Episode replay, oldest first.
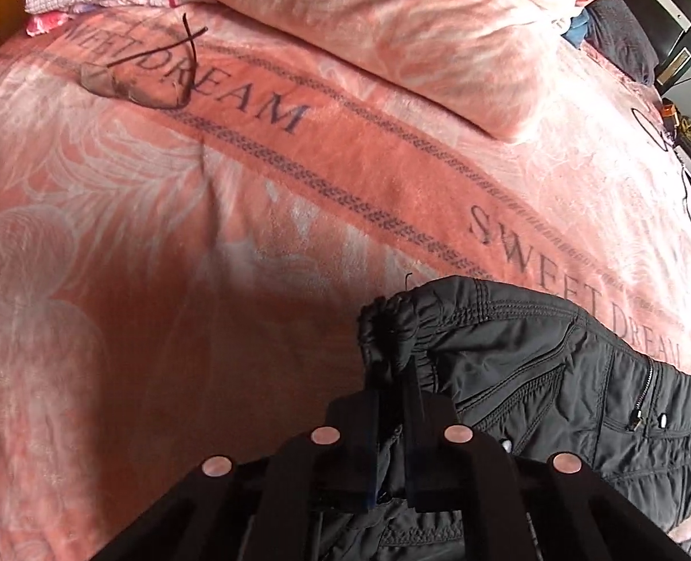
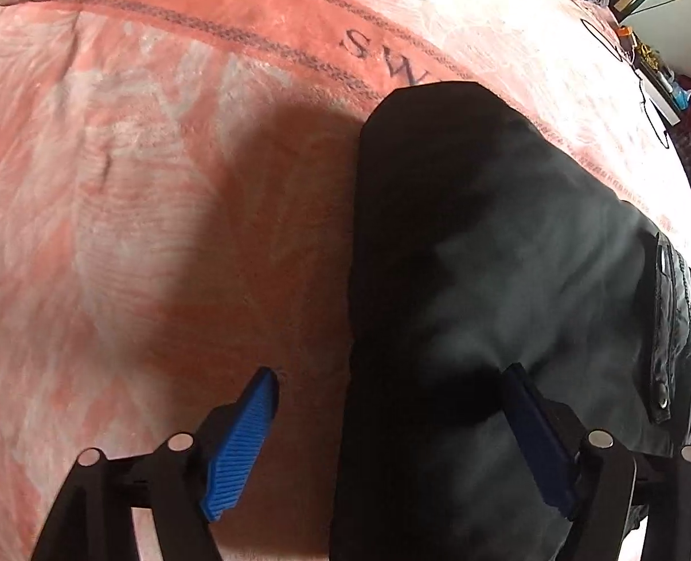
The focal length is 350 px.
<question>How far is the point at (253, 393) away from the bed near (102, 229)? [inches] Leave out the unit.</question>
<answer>4.5</answer>
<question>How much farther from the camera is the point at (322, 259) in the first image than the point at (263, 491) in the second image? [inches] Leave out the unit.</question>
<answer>4.4</answer>
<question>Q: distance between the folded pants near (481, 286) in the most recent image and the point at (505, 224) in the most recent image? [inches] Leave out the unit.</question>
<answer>1.2</answer>
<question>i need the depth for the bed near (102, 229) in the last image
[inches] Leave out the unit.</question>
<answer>5.5</answer>
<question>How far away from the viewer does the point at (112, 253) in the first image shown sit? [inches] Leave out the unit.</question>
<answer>8.1</answer>
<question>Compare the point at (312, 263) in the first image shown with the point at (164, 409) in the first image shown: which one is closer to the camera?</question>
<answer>point at (164, 409) in the first image shown</answer>
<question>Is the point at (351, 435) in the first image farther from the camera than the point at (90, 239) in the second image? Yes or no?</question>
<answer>No</answer>
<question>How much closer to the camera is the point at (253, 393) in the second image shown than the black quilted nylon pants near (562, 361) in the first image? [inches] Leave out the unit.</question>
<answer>3.1</answer>
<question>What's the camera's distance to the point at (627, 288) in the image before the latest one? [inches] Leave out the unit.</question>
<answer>13.6</answer>
